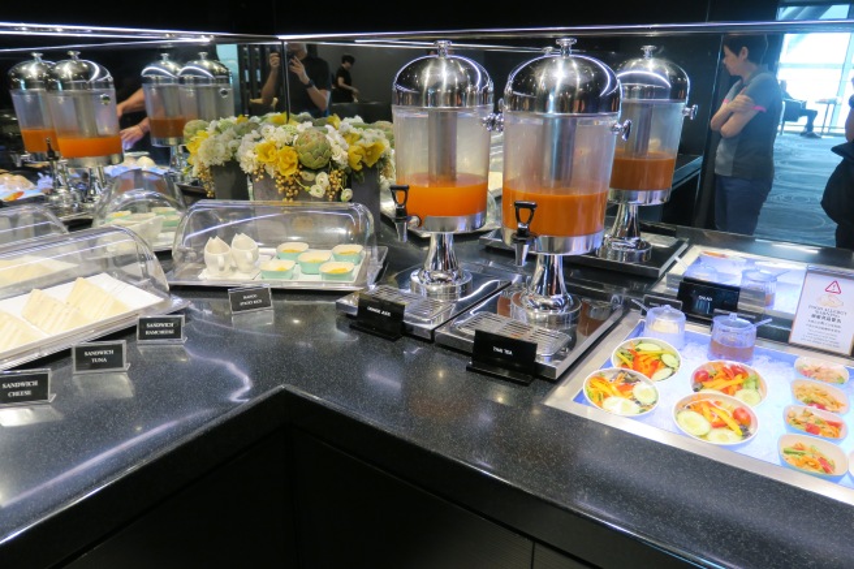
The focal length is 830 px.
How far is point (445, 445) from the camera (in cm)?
130.3
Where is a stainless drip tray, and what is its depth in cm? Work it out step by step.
Location: (544, 337)
Opposite edges: (439, 327), (607, 332)
Size in pixels = sqrt((607 - 439)**2 + (332 - 327)**2) = 168 px
Actual size ~ 31.5 cm
Depth = focal length * actual size / size in pixels = 830 * 31.5 / 168 = 155.6 cm
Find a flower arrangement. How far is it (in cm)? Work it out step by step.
Location: (293, 152)
Opposite edges: (186, 145), (392, 158)
Size in pixels = sqrt((392 - 186)**2 + (158 - 145)**2) = 206 px
Actual size ~ 50.4 cm
Depth = focal length * actual size / size in pixels = 830 * 50.4 / 206 = 203.1 cm
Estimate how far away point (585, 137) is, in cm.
152.2
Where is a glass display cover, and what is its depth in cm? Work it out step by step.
Location: (276, 246)
Opposite edges: (175, 244), (385, 249)
Size in pixels = sqrt((385 - 175)**2 + (249 - 244)**2) = 210 px
Actual size ~ 49.9 cm
Depth = focal length * actual size / size in pixels = 830 * 49.9 / 210 = 197.2 cm
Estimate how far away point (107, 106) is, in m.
2.33
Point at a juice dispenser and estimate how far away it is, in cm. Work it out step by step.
Location: (556, 171)
Opposite edges: (543, 324), (569, 38)
Size in pixels = sqrt((569 - 543)**2 + (324 - 38)**2) = 287 px
Actual size ~ 53.1 cm
Depth = focal length * actual size / size in pixels = 830 * 53.1 / 287 = 153.6 cm
